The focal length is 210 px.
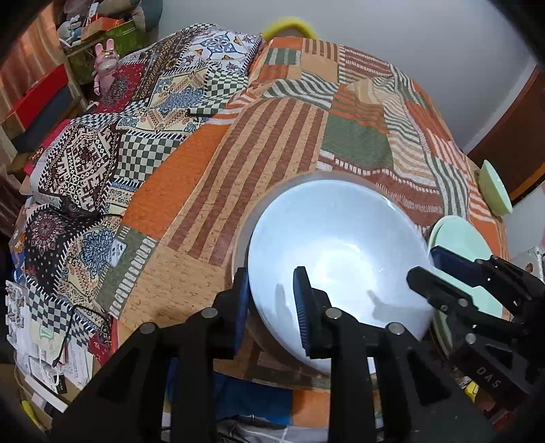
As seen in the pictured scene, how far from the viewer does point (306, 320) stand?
0.08m

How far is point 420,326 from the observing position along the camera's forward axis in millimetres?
108

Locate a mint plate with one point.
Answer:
[456,235]

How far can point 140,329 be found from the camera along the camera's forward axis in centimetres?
6.0

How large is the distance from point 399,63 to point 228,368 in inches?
69.07

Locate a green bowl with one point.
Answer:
(494,189)

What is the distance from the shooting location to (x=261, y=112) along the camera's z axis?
273mm

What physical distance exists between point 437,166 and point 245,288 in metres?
0.37

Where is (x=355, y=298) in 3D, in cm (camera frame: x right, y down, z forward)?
(6.6, 6.3, 15.2)

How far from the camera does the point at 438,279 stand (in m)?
0.10

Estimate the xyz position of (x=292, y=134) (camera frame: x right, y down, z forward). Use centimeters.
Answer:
(2.6, -11.5, 26.4)

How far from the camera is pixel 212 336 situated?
6.8cm

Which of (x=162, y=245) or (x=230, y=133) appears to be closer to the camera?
(x=162, y=245)

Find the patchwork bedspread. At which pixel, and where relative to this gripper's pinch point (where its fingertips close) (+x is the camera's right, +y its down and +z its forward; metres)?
(279, 136), offset (0.009, -0.144, 0.128)

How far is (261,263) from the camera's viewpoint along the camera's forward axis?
0.401 ft

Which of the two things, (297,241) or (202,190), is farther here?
(202,190)

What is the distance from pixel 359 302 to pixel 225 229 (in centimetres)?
13.6

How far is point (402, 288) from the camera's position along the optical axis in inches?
5.63

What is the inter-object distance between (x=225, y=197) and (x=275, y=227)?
0.10 m

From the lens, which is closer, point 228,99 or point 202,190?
point 202,190
